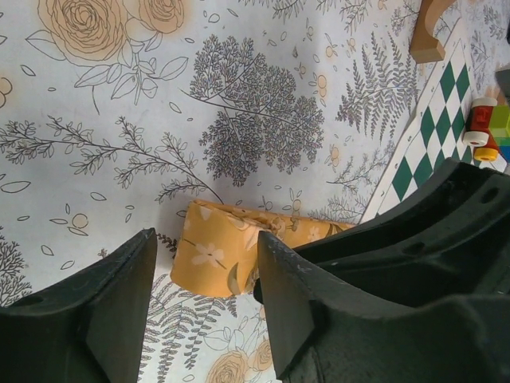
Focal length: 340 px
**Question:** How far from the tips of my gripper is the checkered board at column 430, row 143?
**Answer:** 37 centimeters

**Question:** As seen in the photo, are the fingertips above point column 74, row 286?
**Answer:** Yes

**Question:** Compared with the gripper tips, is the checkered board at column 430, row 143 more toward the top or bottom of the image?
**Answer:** Top

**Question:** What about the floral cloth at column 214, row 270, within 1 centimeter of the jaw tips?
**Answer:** No

